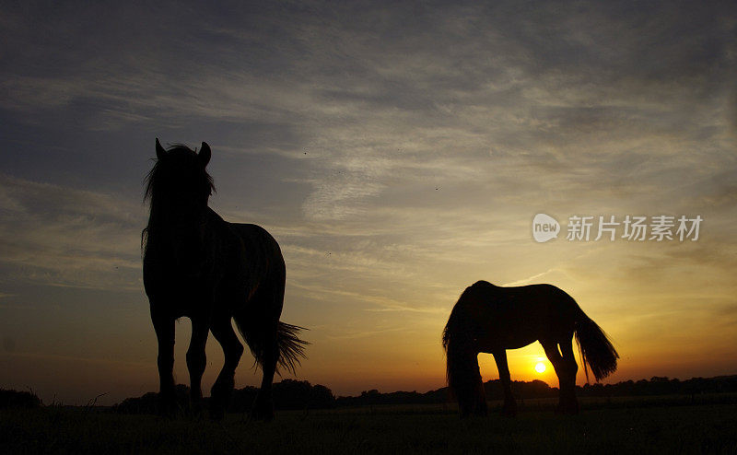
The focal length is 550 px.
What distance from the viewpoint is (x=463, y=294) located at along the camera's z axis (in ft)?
45.5

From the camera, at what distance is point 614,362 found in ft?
46.2

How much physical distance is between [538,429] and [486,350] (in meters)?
6.68

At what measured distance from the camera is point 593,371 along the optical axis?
14.1 m

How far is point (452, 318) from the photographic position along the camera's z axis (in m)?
13.2

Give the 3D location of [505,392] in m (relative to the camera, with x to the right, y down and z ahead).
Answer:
(3.13, 3.78, 12.48)

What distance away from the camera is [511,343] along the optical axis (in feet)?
47.5

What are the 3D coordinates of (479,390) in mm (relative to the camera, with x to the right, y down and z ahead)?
(2345, 3434, 11531)

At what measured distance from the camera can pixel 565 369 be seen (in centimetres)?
1367

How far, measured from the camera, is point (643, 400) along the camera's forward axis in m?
21.0

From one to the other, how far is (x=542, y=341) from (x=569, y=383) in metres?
1.28

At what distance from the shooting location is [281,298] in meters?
9.61

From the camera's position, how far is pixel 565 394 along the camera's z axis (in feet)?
43.0

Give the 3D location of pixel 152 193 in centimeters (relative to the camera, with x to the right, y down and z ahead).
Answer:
(-254, -40, 643)

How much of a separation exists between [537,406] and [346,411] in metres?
7.73
